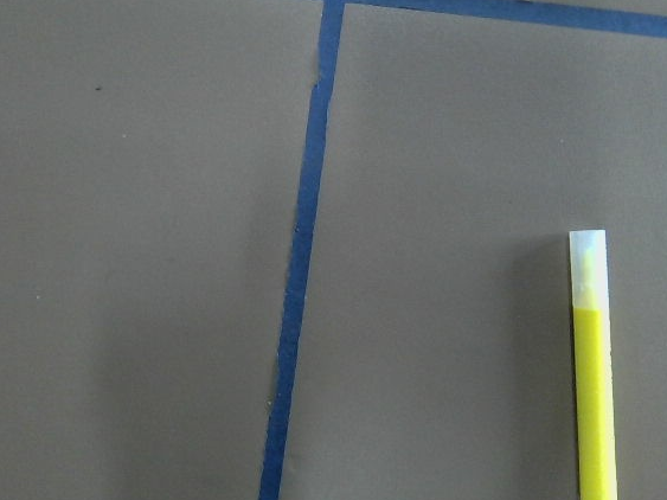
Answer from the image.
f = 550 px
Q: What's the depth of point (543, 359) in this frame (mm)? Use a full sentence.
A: From where the picture was taken, point (543, 359) is about 262 mm away.
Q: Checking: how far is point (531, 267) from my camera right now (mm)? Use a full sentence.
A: The z-distance from the camera to point (531, 267) is 261 mm.
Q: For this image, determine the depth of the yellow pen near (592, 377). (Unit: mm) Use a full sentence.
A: The estimated depth of the yellow pen near (592, 377) from the camera is 256 mm.
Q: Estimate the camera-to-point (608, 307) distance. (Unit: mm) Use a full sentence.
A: The camera sees point (608, 307) at a depth of 258 mm.
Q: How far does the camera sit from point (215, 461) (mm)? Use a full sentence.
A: Point (215, 461) sits 272 mm from the camera.
